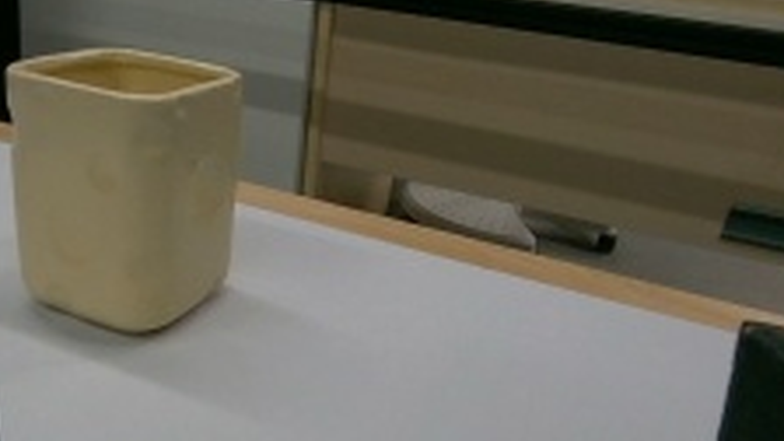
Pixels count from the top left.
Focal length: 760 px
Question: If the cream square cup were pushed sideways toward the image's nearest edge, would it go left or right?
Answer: left

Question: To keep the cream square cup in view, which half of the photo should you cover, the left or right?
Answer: right

